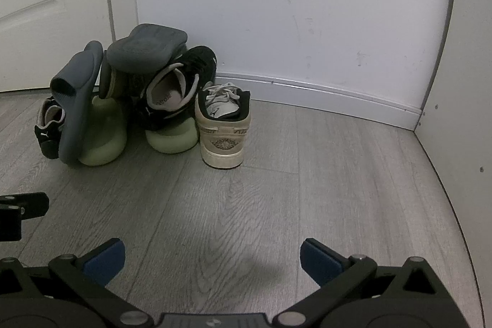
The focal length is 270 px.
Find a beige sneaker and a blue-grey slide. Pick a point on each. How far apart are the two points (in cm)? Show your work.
Beige sneaker: pixel (222, 107), depth ≈ 44.6 cm
Blue-grey slide: pixel (73, 84), depth ≈ 40.1 cm
Gap in the image plane ≈ 26.4 cm
Depth gap = 44.6 - 40.1 = 4.5 cm
Straight-line distance = √(gap in the image plane² + depth gap²) = √(26.4² + 4.5²) = 26.8 cm
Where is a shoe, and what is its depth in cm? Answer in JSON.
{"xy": [51, 113], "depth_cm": 47.2}
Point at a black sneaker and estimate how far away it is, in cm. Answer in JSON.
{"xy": [170, 94], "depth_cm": 46.2}
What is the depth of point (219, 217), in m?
0.372
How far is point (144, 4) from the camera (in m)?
0.506
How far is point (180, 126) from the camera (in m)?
0.478
